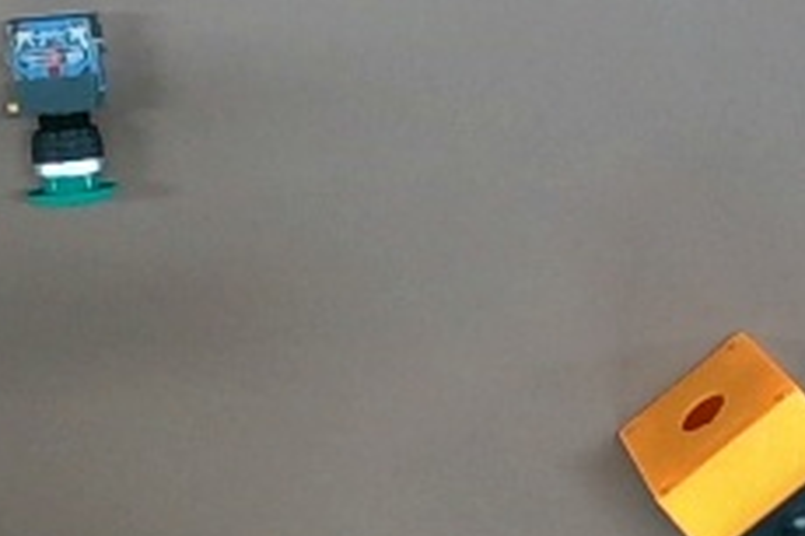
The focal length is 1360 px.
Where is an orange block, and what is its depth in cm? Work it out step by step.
Pixel: (736, 436)
Opposite edges: (659, 500), (798, 387)
Size in pixels = sqrt((798 - 659)**2 + (500 - 387)**2) = 179 px
Real size ~ 7.0 cm
Distance = focal length * real size / size in pixels = 1360 * 7.0 / 179 = 53.2 cm
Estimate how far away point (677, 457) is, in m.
0.555
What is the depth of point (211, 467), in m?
0.611
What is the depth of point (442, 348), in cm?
60.2
